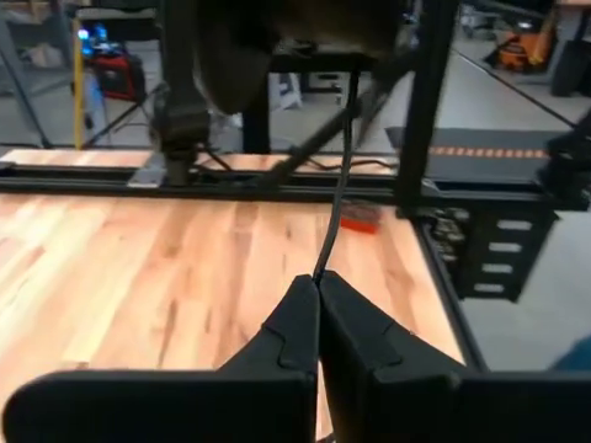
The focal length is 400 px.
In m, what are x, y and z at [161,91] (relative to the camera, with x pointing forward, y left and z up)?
(0.556, 0.190, 0.184)

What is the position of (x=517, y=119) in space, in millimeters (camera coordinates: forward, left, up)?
(3213, -1743, 799)

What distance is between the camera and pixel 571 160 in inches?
23.68

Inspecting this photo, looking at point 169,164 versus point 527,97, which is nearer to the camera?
point 169,164

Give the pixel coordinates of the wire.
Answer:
(336, 211)

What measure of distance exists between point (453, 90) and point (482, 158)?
5.234 ft

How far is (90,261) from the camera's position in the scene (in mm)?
496

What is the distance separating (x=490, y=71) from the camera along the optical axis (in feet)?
13.243

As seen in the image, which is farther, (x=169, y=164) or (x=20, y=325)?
(x=169, y=164)

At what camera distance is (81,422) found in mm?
34

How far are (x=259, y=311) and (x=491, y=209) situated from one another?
40.9cm

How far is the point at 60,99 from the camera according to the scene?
3.062 metres

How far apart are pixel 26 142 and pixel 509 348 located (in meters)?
3.030

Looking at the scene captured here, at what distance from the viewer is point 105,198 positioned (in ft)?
2.058

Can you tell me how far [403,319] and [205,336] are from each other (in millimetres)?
213

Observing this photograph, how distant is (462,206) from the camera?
630mm

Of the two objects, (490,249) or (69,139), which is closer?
(490,249)

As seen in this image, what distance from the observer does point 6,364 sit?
0.363 metres
